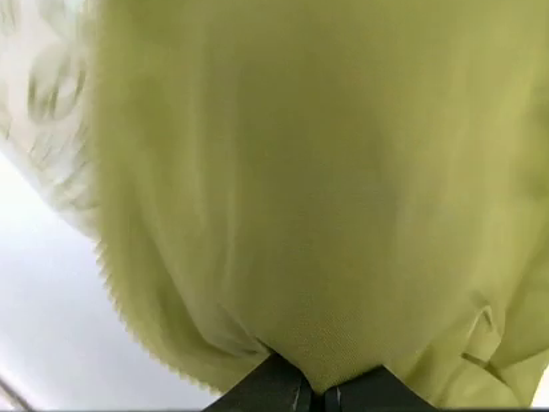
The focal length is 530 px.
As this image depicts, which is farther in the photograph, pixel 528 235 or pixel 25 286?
pixel 25 286

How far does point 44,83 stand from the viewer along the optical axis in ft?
0.895

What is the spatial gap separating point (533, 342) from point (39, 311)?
25.4 cm

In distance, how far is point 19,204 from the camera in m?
0.290

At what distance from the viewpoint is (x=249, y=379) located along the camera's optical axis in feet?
0.306

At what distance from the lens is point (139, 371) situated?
28.8cm

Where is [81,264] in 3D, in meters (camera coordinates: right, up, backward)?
(-0.101, -0.031, -0.286)

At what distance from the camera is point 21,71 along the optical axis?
27.6 cm

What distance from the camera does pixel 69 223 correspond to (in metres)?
0.284

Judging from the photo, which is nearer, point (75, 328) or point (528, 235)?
point (528, 235)

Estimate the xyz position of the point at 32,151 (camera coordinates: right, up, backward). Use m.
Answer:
(-0.123, 0.027, -0.283)

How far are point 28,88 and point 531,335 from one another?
0.869ft

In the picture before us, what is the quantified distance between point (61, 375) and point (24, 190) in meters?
0.104

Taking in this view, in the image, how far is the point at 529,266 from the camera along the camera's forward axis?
8.14 inches

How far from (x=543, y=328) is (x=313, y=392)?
0.539ft

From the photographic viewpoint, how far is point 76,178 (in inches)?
10.96

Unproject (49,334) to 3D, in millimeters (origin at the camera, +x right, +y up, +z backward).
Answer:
(-123, -71, -298)

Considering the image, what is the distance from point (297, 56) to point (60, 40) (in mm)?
171

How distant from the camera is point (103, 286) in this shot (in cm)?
28.5
